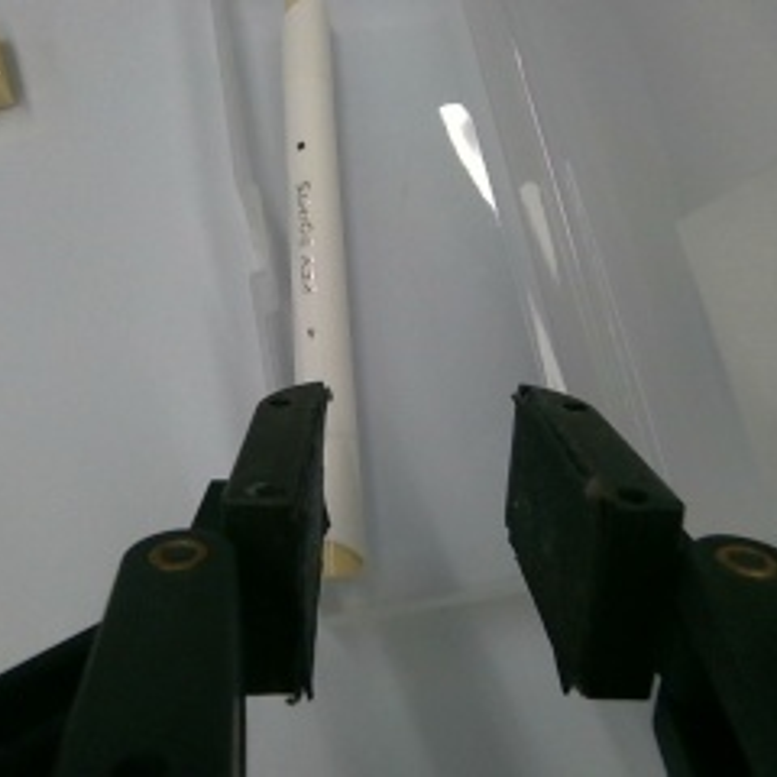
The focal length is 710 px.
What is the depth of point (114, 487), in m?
0.157
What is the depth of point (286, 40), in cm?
17.8
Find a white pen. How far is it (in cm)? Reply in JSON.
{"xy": [322, 351], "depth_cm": 15.7}
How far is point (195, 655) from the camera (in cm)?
5.7
